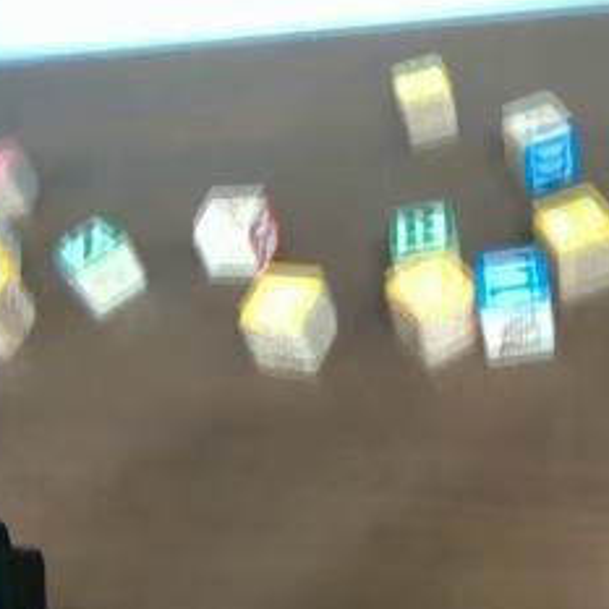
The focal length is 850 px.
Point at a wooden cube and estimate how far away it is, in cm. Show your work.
Pixel: (236, 226)
Endpoints: (194, 232), (278, 232)
Size in the image = 278 − 194 = 84 px
Actual size ≈ 4.2 cm
Distance = focal length × actual size / size in the image = 850 × 4.2 / 84 = 42.5 cm
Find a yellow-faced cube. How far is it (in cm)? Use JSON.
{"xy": [578, 231], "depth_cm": 38.0}
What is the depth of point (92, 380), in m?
0.404
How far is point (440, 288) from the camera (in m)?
0.366
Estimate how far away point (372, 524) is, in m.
0.321
